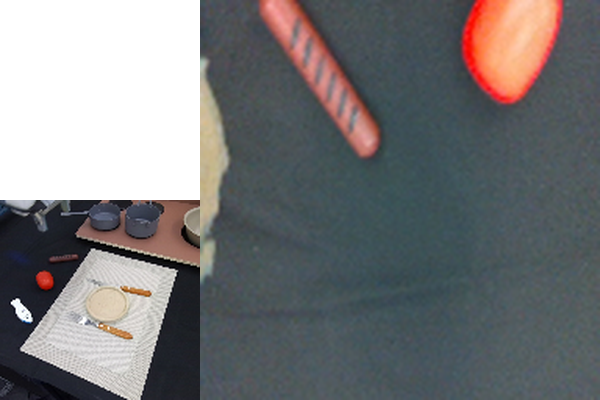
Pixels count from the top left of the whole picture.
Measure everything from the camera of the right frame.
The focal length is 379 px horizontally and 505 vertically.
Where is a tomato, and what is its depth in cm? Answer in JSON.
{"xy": [513, 45], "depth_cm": 22.4}
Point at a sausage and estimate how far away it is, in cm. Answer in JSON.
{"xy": [320, 76], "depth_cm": 25.3}
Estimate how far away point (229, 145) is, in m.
0.273
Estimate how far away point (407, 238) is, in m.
0.301
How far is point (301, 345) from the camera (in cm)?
33.1
